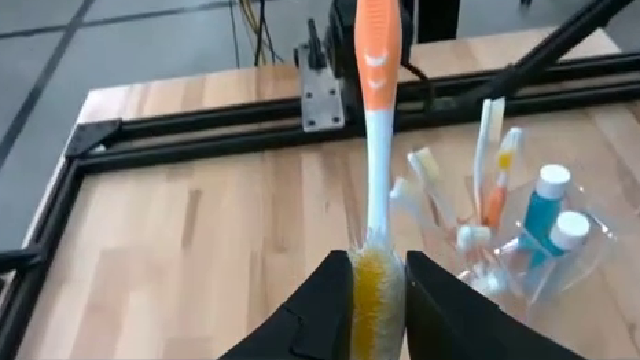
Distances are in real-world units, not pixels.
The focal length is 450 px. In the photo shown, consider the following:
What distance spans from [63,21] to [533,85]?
2.959 metres

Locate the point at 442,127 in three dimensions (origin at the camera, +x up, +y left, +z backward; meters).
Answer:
(0.063, -0.148, -0.531)

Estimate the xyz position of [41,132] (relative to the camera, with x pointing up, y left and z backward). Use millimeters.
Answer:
(212, 1250, -2036)

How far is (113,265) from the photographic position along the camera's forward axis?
460 mm

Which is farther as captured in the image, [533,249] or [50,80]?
[50,80]

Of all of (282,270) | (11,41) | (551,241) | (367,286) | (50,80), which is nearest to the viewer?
(367,286)

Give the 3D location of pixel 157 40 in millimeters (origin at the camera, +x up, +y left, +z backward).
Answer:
(754, 880, -2454)

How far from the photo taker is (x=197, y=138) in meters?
0.558

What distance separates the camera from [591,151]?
0.480 metres

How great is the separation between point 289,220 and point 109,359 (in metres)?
0.208

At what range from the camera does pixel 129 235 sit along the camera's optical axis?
48.4 cm

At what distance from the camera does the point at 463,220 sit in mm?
439

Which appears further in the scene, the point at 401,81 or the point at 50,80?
the point at 50,80

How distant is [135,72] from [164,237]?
2.040 m

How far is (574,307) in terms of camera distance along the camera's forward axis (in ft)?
1.209

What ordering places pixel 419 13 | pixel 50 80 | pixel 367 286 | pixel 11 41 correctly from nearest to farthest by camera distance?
pixel 367 286 → pixel 419 13 → pixel 50 80 → pixel 11 41

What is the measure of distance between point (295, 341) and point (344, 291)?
20 mm

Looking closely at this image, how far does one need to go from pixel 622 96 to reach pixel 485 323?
0.578 metres

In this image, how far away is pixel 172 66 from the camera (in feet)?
7.453

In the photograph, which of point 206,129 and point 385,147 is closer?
point 385,147

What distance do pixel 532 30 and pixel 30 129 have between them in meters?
2.159

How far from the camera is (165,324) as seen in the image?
0.408 metres

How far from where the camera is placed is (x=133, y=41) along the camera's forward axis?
2471 millimetres
